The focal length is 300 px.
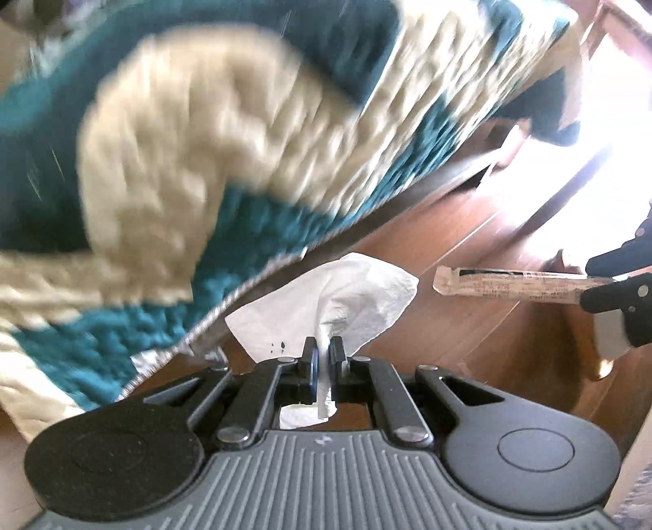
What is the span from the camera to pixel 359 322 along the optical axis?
0.486ft

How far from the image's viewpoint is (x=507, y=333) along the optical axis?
0.417m

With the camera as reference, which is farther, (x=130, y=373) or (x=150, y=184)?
(x=130, y=373)

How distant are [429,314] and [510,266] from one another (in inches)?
7.50

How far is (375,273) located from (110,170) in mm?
124

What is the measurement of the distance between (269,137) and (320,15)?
5.9 cm

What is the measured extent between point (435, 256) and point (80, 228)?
0.469m

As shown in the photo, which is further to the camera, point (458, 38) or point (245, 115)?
point (458, 38)

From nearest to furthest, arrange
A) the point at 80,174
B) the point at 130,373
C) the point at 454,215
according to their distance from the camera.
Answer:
1. the point at 80,174
2. the point at 130,373
3. the point at 454,215

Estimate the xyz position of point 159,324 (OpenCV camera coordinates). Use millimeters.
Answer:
(-108, 36, 180)

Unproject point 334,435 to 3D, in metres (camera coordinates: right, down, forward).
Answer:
(0.002, 0.035, 0.058)

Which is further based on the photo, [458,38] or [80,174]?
[458,38]

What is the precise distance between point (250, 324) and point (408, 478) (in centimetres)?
13.1

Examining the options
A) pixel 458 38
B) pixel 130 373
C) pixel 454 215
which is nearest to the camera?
pixel 458 38

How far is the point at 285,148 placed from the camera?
124mm

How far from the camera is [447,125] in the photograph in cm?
19.4

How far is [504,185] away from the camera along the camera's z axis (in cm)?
52.0

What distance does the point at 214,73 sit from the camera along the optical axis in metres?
0.087

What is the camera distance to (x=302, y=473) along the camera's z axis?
0.154ft

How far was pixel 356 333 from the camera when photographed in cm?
14.9

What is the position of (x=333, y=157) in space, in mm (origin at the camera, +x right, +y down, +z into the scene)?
(6, -58, 148)

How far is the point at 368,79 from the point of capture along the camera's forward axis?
120mm

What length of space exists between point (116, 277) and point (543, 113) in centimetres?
49.8
